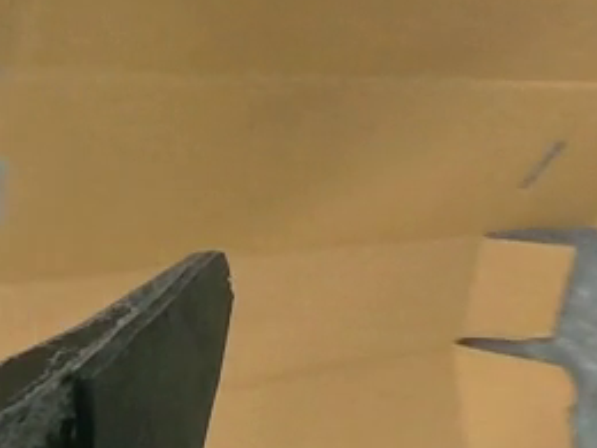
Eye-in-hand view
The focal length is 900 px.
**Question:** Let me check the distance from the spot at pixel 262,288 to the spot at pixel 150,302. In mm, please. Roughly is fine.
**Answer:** about 212 mm

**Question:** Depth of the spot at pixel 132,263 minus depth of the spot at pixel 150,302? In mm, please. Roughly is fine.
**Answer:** about 169 mm

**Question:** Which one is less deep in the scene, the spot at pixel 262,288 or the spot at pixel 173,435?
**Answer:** the spot at pixel 173,435

